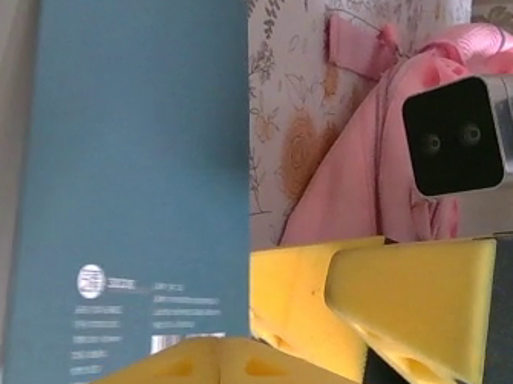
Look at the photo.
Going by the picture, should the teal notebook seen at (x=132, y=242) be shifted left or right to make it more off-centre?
Left
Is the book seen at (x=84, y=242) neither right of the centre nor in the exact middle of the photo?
Yes
